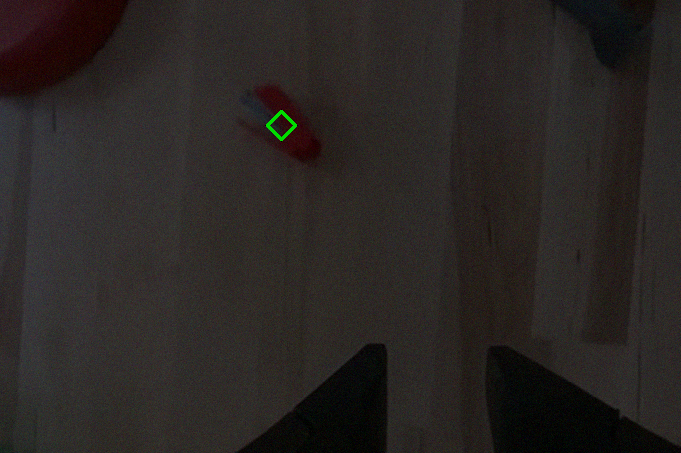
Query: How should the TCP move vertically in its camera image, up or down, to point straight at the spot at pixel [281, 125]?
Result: Up.
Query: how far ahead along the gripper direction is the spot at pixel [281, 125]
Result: 16.7 cm.
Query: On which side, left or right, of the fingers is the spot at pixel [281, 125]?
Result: Left.
